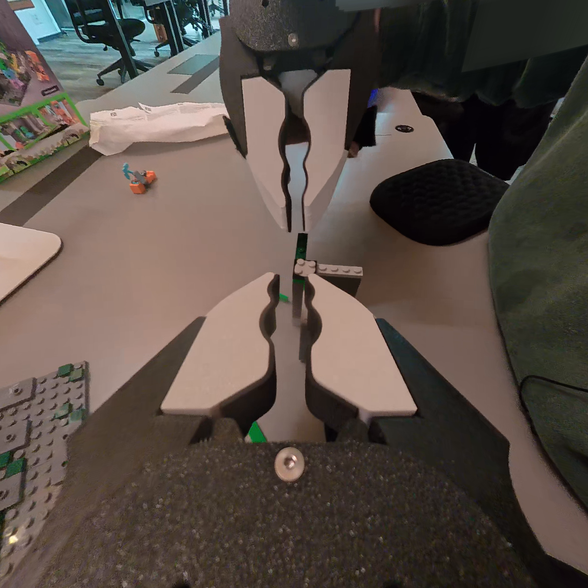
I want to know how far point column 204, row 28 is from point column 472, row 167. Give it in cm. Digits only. 516.5
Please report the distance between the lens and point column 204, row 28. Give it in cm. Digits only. 360.2
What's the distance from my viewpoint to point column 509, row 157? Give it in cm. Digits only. 79.6
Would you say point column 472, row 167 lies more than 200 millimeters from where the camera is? Yes.
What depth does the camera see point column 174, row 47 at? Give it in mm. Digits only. 3133
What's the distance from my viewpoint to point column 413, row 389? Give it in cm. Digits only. 6.9
